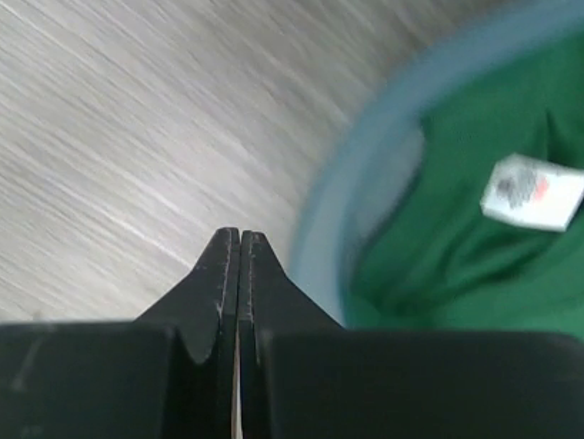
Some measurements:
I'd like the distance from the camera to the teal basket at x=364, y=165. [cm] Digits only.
23.0
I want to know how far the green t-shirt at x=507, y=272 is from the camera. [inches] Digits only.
10.0
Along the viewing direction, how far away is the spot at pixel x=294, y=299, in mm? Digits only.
95
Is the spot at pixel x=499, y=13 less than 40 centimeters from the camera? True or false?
true
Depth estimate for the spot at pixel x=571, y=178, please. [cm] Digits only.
22.7
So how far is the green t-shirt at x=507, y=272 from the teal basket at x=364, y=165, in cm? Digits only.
8.2
